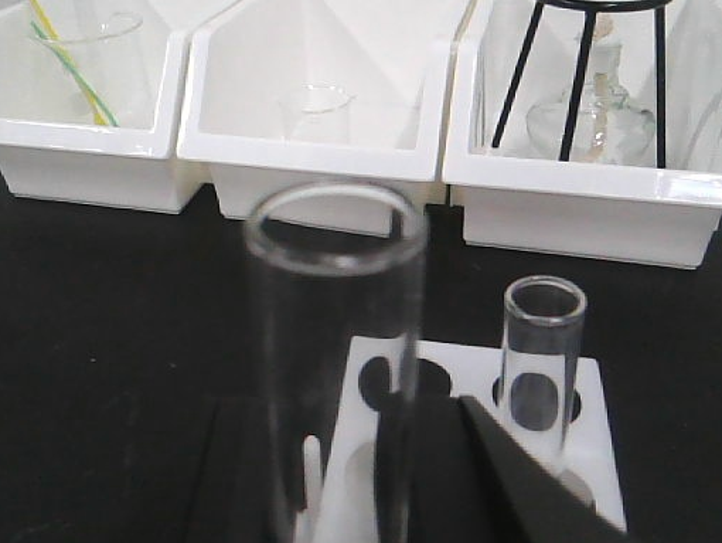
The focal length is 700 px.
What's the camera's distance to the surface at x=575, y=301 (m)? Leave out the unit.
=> 0.148
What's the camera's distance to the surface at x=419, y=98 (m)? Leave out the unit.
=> 0.579
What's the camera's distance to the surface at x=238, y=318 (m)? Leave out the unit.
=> 0.371
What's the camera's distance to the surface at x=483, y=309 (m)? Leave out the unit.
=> 0.375
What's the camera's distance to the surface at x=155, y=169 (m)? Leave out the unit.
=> 0.438
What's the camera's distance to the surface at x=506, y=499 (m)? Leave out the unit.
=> 0.082
